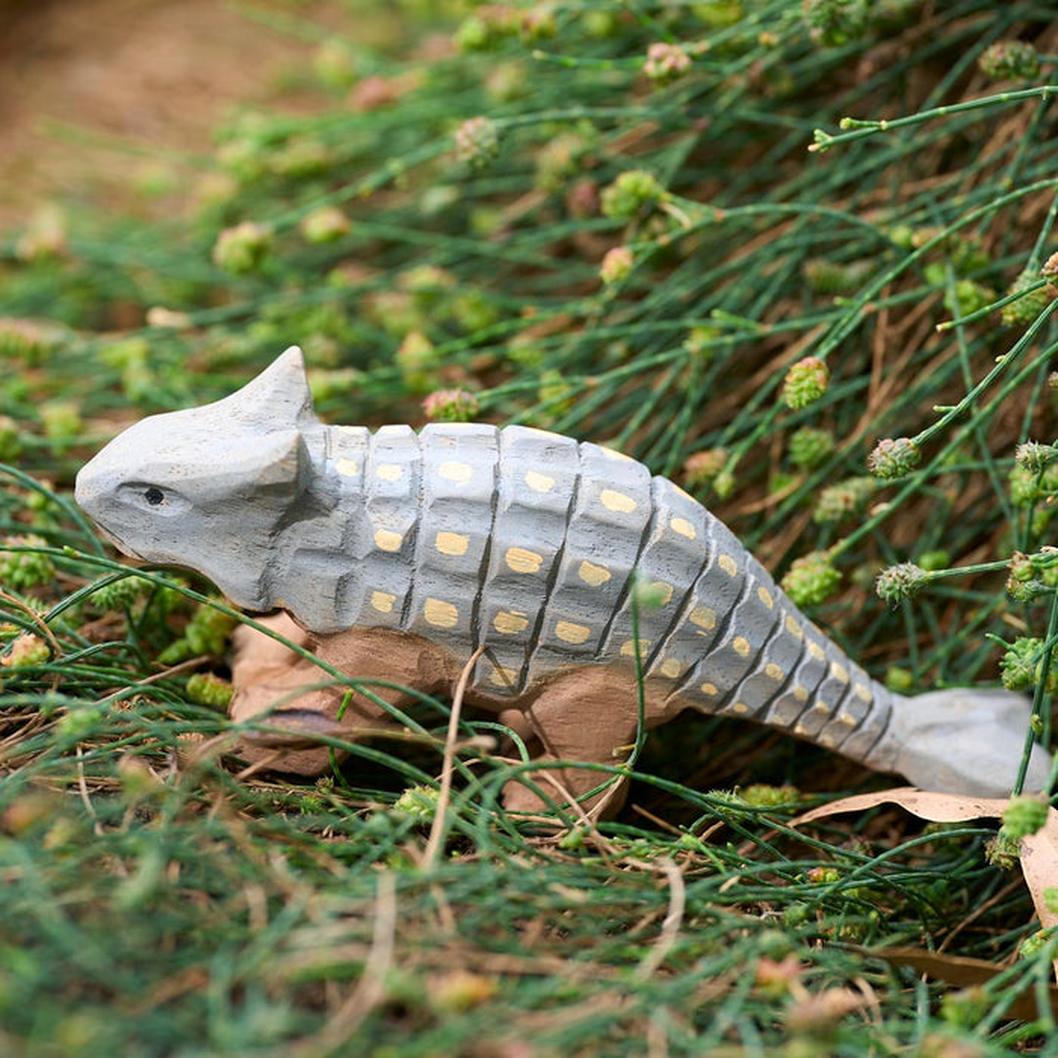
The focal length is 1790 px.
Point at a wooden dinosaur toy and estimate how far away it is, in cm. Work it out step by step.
Pixel: (508, 590)
Edges: (92, 461), (1045, 756)
Apparent size = sqrt((1045 - 92)^2 + (756 - 461)^2) = 998 px
Physical size ≈ 17.5 cm
Distance = focal length * physical size / apparent size = 1790 * 17.5 / 998 = 31.4 cm
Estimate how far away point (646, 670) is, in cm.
31.9
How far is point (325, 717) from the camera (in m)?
0.32
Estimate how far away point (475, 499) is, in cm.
30.9
